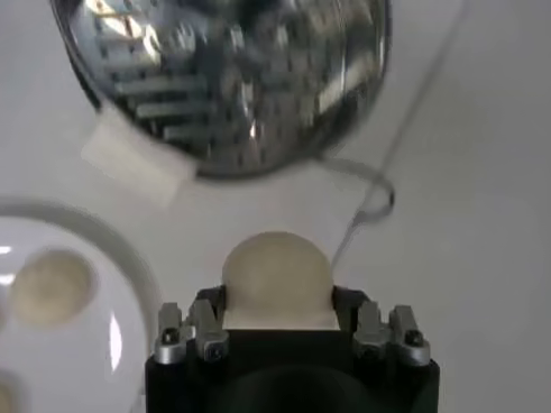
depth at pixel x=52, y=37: 44 centimeters.
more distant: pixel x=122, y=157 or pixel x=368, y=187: Pixel x=368, y=187.
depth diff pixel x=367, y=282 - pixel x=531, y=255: -13 centimeters.
